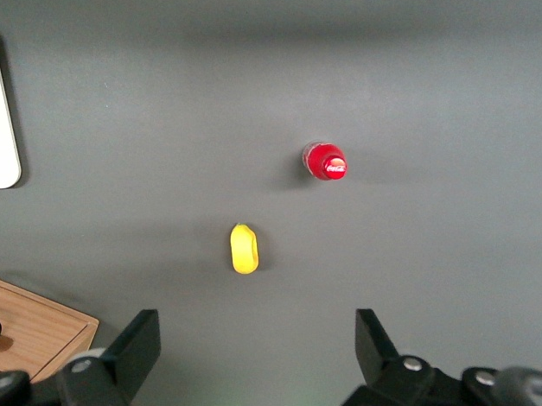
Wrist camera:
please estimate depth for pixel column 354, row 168 58.6 centimetres
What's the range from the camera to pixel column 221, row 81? 55.1 centimetres
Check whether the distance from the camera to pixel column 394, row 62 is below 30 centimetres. No
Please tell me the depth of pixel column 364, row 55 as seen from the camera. 54.8 centimetres
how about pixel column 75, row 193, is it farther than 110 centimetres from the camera No
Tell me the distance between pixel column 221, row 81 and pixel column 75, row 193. 31.0 centimetres
